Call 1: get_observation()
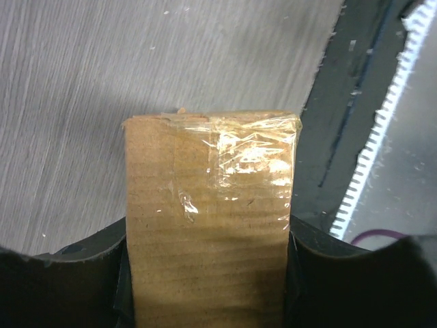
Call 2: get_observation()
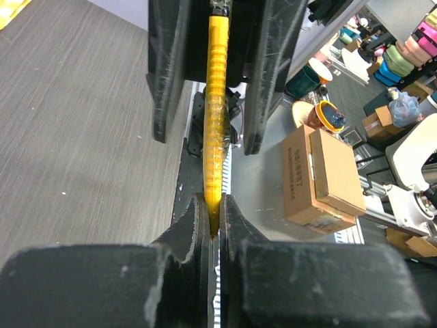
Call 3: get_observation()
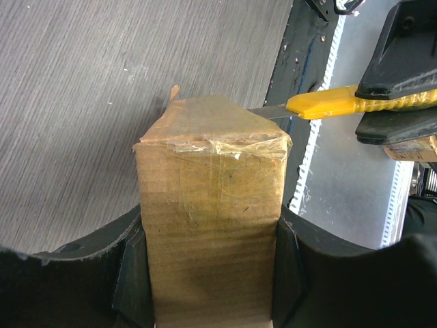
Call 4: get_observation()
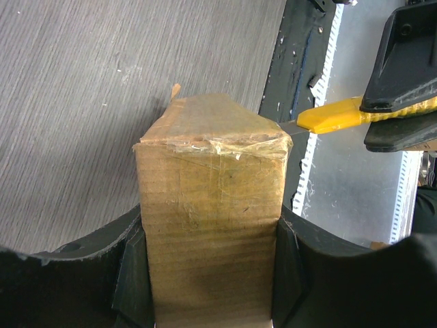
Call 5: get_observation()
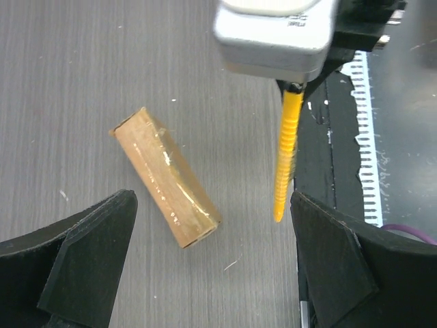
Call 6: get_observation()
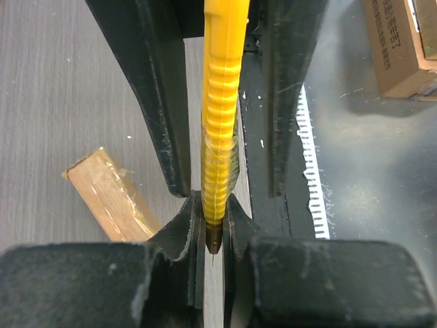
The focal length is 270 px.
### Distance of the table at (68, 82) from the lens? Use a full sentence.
Seen from the camera, the table at (68, 82) lies at a depth of 44.2cm.

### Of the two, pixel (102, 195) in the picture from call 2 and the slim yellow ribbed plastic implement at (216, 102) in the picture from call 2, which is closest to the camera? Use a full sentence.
Comparing pixel (102, 195) in the picture from call 2 with the slim yellow ribbed plastic implement at (216, 102) in the picture from call 2, the nearer to the camera is the slim yellow ribbed plastic implement at (216, 102) in the picture from call 2.

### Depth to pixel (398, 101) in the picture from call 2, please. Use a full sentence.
Pixel (398, 101) in the picture from call 2 appears at a camera distance of 293.0cm.

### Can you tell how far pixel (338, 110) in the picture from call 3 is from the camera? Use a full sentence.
The z-distance from the camera to pixel (338, 110) in the picture from call 3 is 11.8cm.

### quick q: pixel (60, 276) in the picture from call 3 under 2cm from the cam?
No

